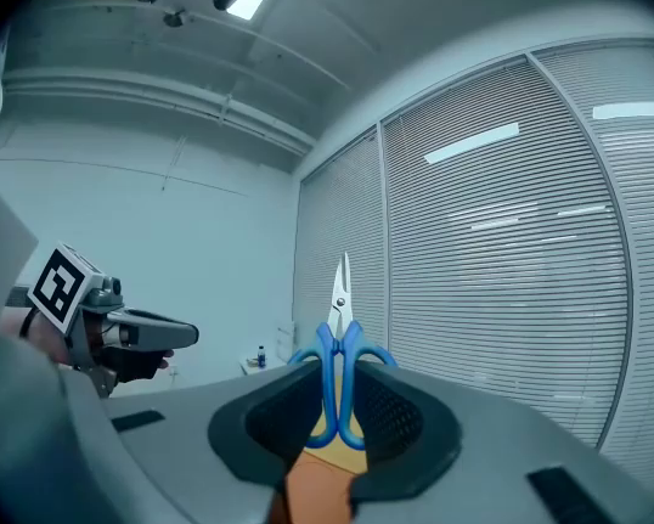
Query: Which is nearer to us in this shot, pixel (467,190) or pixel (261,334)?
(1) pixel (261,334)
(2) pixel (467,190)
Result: 2
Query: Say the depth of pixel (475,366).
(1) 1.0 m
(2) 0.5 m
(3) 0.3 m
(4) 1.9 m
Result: 2
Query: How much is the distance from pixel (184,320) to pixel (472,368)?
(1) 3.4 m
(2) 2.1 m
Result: 2
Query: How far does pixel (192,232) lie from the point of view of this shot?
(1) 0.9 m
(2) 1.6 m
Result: 2
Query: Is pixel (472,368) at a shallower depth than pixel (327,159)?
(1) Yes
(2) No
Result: 1
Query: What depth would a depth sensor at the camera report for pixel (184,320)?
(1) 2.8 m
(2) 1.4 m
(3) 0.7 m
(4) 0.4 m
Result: 2
